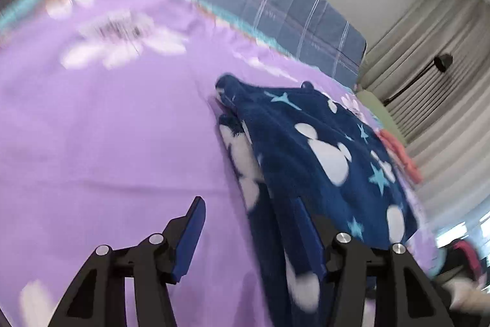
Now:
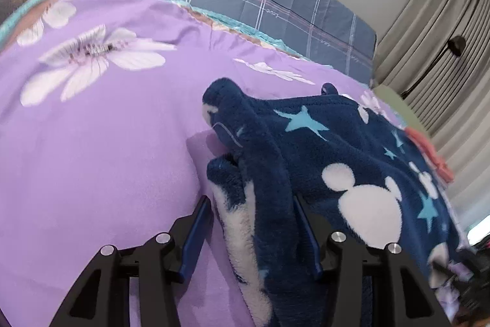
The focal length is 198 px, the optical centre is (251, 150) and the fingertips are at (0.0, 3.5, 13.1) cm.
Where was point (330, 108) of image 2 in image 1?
[304, 96]
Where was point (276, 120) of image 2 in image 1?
[264, 96]
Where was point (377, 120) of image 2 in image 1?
[344, 112]
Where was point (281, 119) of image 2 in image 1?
[267, 96]
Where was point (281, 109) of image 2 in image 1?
[268, 92]
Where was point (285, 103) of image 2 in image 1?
[272, 89]
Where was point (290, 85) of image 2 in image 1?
[277, 79]
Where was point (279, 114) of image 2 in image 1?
[267, 94]
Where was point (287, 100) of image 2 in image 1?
[273, 88]
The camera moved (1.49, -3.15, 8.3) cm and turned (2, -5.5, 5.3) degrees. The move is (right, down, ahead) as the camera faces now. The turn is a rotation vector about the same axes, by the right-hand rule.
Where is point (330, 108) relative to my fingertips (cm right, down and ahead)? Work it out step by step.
In image 1: (304, 96)
Lens distortion: too large to triangulate
Depth by eye: about 20.2 cm
Right of the camera: about 8.6 cm
Down from the camera: about -4.6 cm
From the fingertips = (right, down, depth) - fingertips = (8.6, -4.6, 20.2) - (0.0, 3.5, 13.1) = (8.6, -8.1, 7.1) cm
Would the fingertips close on that exact spot? no
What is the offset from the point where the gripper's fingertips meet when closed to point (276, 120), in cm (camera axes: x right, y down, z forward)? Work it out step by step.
In image 1: (264, 96)
Lens distortion: too large to triangulate
Depth by eye: about 15.2 cm
Right of the camera = (x - centre x) * depth / focal length = (276 - 251) * 15.2 / 198 = 1.9 cm
Down from the camera = (y - centre y) * depth / focal length = (120 - 150) * 15.2 / 198 = -2.3 cm
From the fingertips = (right, down, depth) - fingertips = (1.9, -2.3, 15.2) - (0.0, 3.5, 13.1) = (1.9, -5.8, 2.1) cm
Would the fingertips close on that exact spot? no
